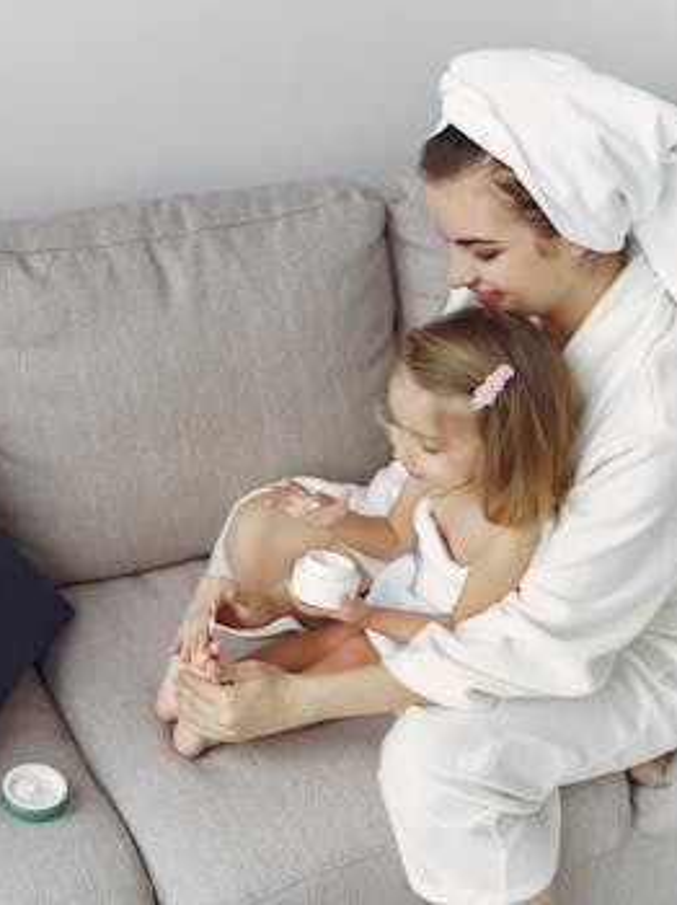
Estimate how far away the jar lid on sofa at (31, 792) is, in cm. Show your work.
Opposite edges: (0, 791), (70, 791)
Physical size: about 8.0 cm
Size in pixels = 70 - 0 = 70 px
Focal length: about 1410 px
Depth = focal length * physical size / size in pixels = 1410 * 8.0 / 70 = 161.1 cm
